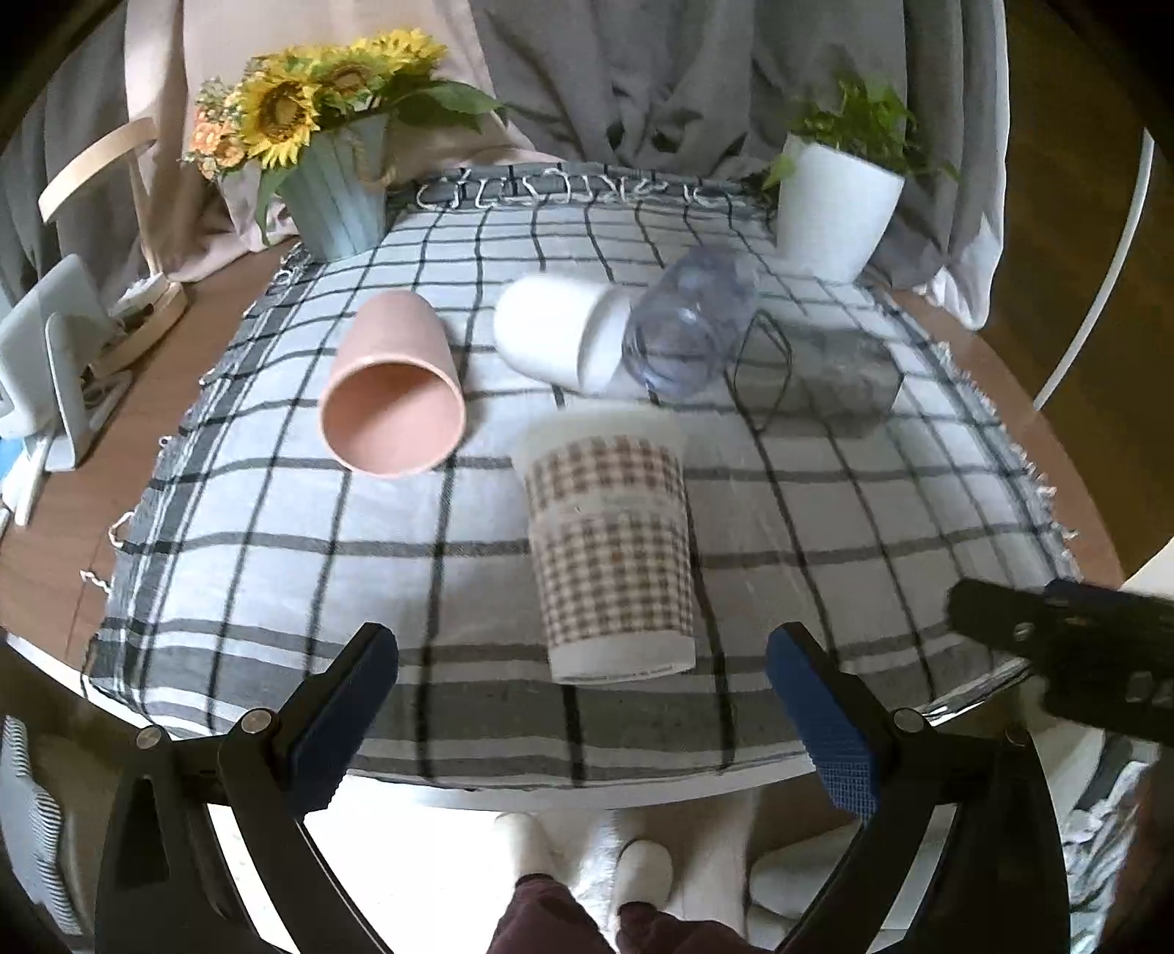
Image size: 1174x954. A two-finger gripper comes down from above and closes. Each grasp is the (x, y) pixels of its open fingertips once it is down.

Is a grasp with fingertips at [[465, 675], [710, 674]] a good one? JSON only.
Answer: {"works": false, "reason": "off_balance"}

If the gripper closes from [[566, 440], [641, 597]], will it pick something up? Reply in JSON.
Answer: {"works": false, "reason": "slips"}

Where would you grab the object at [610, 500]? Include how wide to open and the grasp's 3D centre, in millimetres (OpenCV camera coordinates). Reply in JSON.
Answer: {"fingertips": [[500, 560], [711, 552]], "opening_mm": 80, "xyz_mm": [10, 22, 166]}

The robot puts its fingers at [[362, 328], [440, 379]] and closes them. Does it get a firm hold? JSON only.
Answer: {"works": false, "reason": "finger_hits_object"}

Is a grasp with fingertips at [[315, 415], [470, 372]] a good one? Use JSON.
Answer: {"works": true}

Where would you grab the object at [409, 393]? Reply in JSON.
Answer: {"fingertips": [[321, 385], [471, 343]]}

